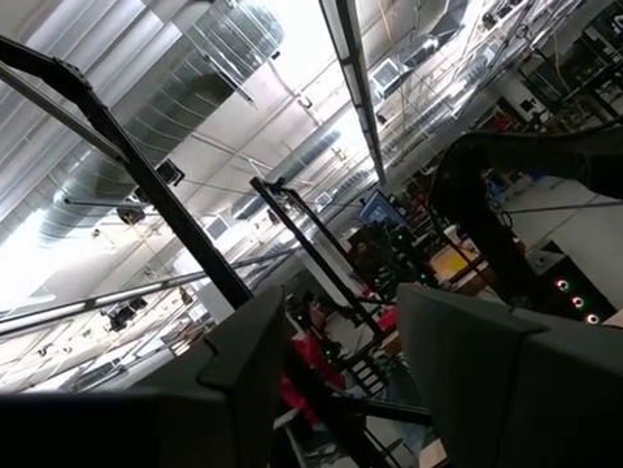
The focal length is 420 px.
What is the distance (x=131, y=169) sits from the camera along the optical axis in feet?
2.593

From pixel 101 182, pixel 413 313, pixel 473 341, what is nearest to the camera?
pixel 473 341

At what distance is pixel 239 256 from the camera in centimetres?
530.4

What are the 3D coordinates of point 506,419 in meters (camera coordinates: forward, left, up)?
(0.062, -0.028, -0.027)

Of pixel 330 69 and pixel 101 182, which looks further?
pixel 330 69

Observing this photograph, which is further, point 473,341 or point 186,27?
point 186,27

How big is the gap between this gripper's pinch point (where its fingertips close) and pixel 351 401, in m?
0.668

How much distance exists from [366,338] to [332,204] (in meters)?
3.383

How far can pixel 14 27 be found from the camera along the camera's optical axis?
6.075 feet

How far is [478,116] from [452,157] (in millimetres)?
5441

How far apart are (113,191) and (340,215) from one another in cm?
311.6

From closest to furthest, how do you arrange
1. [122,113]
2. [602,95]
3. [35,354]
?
[122,113], [35,354], [602,95]

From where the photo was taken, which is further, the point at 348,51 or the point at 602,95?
the point at 602,95

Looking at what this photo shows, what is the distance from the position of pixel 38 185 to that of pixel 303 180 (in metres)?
3.412

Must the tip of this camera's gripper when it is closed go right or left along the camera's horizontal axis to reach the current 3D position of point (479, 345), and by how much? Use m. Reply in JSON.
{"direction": "right", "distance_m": 0.018}

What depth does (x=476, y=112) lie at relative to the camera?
549.3 centimetres

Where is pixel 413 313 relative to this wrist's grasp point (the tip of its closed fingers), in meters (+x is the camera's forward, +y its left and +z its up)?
(-0.013, -0.014, 0.000)

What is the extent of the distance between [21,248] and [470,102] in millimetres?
5156

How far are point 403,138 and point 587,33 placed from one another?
2.575m

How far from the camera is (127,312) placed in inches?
197.27

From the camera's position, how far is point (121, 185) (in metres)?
2.925

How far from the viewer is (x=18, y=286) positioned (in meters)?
2.997

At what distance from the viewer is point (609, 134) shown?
441mm

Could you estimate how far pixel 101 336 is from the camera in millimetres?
4937

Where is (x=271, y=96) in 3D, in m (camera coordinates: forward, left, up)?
(4.260, 0.404, 1.389)

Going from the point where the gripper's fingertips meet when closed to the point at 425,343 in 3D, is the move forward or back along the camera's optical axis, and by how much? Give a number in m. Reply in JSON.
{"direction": "back", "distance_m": 0.020}

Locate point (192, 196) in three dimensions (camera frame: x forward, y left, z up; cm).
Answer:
(467.3, 132.4, 41.3)
